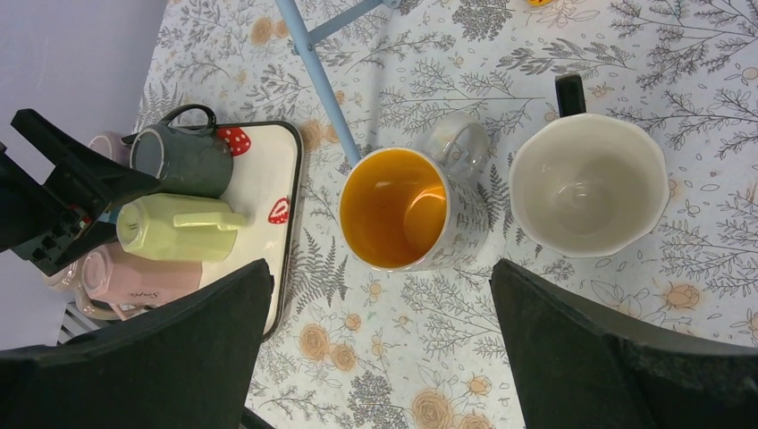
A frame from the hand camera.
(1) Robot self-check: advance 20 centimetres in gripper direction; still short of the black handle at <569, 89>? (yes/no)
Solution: no
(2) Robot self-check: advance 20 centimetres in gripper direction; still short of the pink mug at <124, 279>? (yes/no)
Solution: no
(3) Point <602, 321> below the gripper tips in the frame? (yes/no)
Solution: yes
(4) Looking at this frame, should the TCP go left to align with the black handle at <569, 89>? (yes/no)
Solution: no
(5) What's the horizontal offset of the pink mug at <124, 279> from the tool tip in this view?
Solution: 29.4 centimetres left
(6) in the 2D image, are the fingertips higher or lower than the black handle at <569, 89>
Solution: lower
